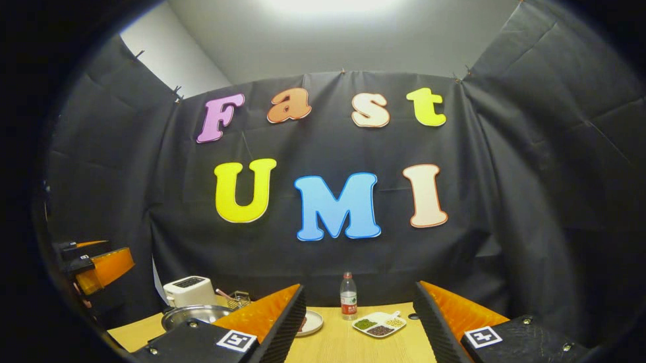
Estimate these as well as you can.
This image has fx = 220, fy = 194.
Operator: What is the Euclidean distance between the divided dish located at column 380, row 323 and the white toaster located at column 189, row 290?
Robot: Approximately 0.711 m
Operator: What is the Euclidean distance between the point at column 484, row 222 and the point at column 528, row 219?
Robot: Approximately 0.219 m
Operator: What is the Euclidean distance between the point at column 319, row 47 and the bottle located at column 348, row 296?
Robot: Approximately 2.650 m
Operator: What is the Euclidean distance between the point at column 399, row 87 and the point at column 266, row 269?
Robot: Approximately 1.240 m
